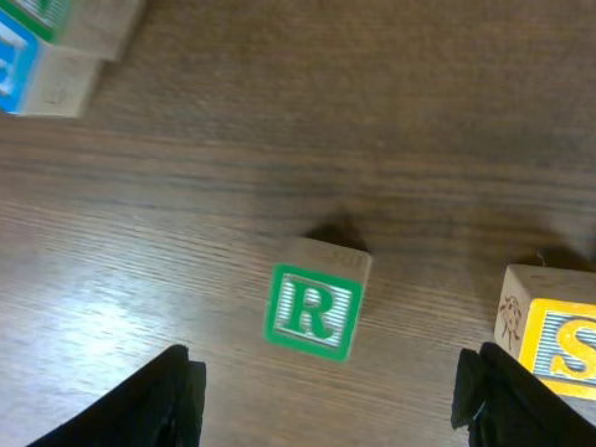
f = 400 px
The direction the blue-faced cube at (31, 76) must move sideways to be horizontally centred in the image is right.
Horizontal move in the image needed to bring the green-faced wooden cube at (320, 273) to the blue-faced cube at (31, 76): left.
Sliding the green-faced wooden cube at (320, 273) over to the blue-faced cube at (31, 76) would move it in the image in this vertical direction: up.
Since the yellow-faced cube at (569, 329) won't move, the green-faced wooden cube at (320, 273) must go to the right in the image to meet it.
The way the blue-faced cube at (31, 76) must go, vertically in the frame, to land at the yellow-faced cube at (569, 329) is down.
